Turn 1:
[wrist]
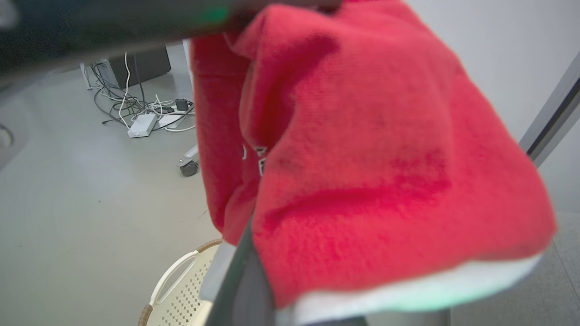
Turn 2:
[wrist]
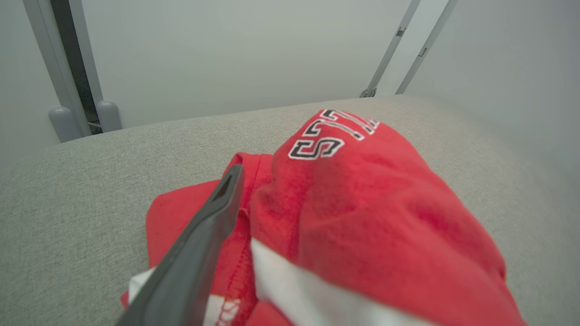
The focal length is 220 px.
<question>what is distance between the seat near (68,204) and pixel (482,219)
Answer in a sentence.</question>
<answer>My estimate is 44 cm.</answer>
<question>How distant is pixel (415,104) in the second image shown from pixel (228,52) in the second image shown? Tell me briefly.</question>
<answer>roughly 52 cm</answer>
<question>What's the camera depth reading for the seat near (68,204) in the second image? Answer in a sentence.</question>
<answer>It's 18 cm away.</answer>
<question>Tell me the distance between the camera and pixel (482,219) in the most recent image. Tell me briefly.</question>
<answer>27 cm, roughly.</answer>
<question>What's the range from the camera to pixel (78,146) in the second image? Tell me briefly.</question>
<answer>24 cm or so.</answer>
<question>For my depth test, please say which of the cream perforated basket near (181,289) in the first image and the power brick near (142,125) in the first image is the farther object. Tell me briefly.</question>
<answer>the power brick</answer>
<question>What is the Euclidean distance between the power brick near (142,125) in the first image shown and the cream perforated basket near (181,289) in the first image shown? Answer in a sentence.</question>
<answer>The distance is about 100 cm.</answer>
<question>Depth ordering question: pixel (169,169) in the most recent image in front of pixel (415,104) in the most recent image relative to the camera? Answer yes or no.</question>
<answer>yes</answer>
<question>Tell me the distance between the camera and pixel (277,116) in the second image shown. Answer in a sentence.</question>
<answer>Its depth is about 37 cm.</answer>
